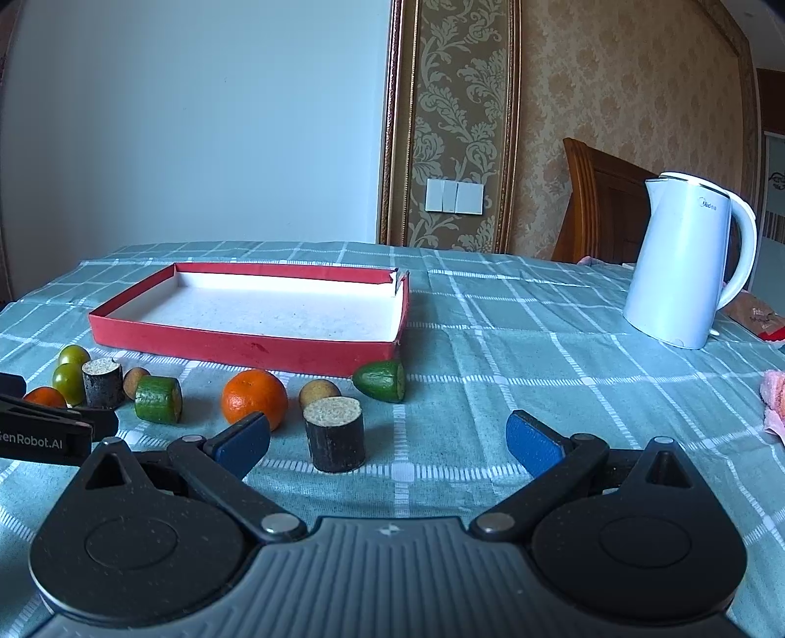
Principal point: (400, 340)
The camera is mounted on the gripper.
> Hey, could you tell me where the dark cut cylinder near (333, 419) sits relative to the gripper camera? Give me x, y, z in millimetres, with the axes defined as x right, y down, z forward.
-30, 51, 195
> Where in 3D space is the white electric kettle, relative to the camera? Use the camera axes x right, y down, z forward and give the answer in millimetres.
391, -45, 383
